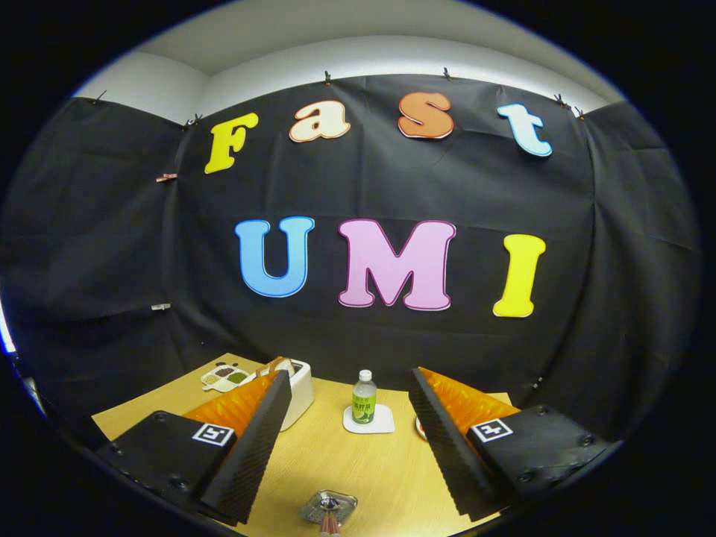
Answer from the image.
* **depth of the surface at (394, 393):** 71 cm
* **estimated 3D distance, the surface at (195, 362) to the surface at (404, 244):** 126 cm
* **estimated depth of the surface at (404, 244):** 74 cm
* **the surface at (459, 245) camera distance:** 71 cm
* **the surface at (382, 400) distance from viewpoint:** 67 cm
